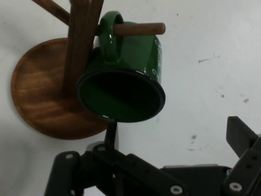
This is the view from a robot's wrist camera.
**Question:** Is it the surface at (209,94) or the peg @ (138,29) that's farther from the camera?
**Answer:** The surface at (209,94)

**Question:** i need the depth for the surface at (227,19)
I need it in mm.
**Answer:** 501 millimetres

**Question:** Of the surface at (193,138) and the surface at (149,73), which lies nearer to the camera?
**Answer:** The surface at (149,73)

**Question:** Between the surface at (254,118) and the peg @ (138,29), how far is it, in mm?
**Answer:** 307 millimetres

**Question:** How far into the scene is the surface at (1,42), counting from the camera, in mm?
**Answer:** 326 millimetres

